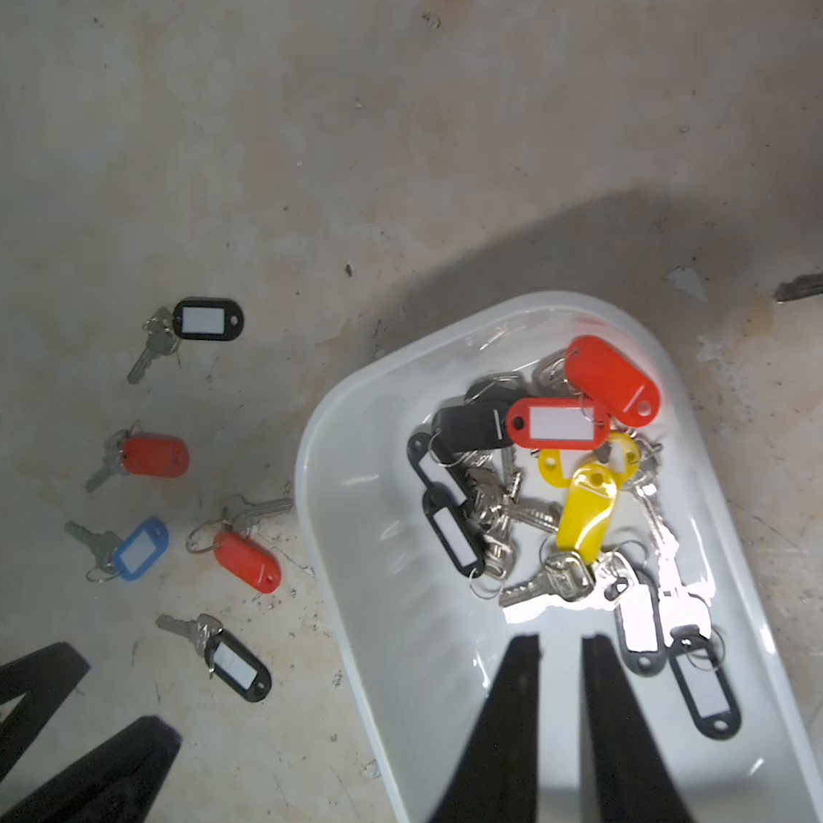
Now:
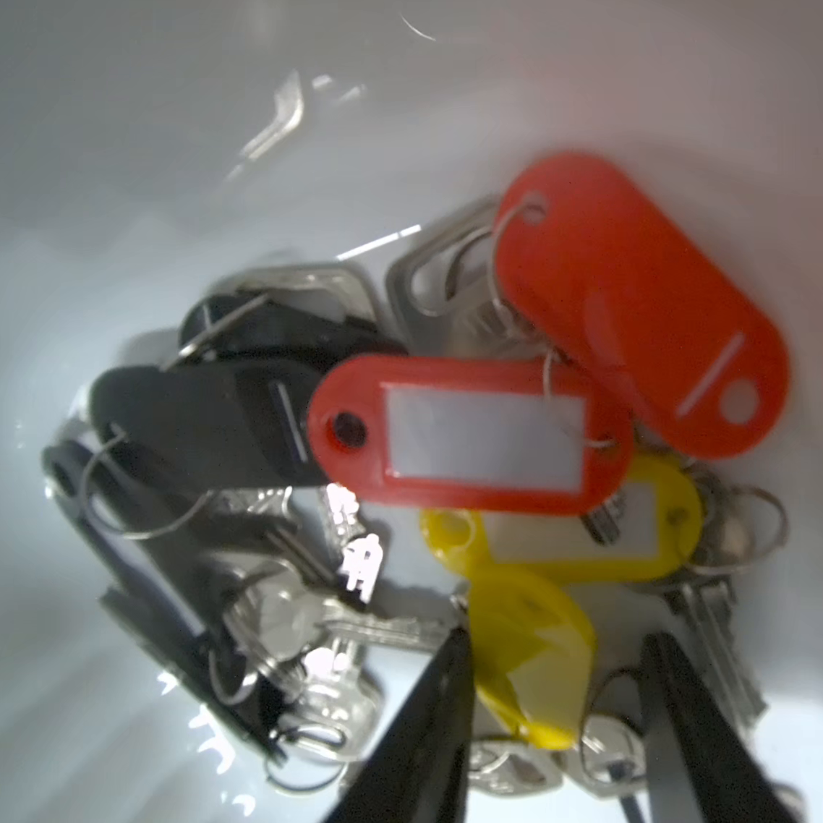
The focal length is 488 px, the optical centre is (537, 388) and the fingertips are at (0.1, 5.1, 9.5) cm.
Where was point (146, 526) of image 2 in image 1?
[446, 462]
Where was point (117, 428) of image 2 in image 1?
[437, 429]
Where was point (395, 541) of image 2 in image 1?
[527, 475]
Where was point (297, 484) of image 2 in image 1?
[497, 447]
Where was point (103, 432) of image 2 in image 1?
[434, 429]
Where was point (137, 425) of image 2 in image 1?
[449, 425]
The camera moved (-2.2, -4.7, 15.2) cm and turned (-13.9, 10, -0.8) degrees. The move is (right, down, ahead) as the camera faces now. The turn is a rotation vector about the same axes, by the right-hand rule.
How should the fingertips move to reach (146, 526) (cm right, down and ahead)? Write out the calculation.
In image 1: (446, 462)
Lens distortion: small
With the camera's turn undone = (446, 462) rotated by (13.9, -10, 0.8) degrees = (354, 341)
Parallax in x = 354 - 146 = 208 px
Pixels from centre = 354 - 537 = -183 px
Depth = (focal length * move right - pixels from centre * move ahead) / parallax = (488 * (-2.2) - (-183) * 15.2) / 208 = (-1073.6 - (-2781.6)) / 208 = 1708 / 208 = 8.2 cm
Right of the camera = (x - centre x) * depth / focal length = (146 - 537) * 8.2 / 488 = -6.6 cm
Down from the camera = (y - centre y) * depth / focal length = (526 - 388) * 8.2 / 488 = 2.3 cm
From the fingertips = (right, down, depth) - fingertips = (-6.6, 2.3, 8.2) - (0.1, 5.1, 9.5) = (-6.7, -2.8, -1.3) cm
Between the fingers? no
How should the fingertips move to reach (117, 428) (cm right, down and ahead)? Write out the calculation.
In image 1: (437, 429)
Lens distortion: small
With the camera's turn undone = (437, 429) rotated by (13.9, -10, 0.8) degrees = (342, 306)
Parallax in x = 342 - 117 = 225 px
Pixels from centre = 342 - 537 = -195 px
Depth = (focal length * move right - pixels from centre * move ahead) / parallax = (488 * (-2.2) - (-195) * 15.2) / 225 = (-1073.6 - (-2964)) / 225 = 1890.4 / 225 = 8.4 cm
Right of the camera = (x - centre x) * depth / focal length = (117 - 537) * 8.4 / 488 = -7.2 cm
Down from the camera = (y - centre y) * depth / focal length = (428 - 388) * 8.4 / 488 = 0.7 cm
From the fingertips = (right, down, depth) - fingertips = (-7.2, 0.7, 8.4) - (0.1, 5.1, 9.5) = (-7.3, -4.4, -1.1) cm
Between the fingers? no
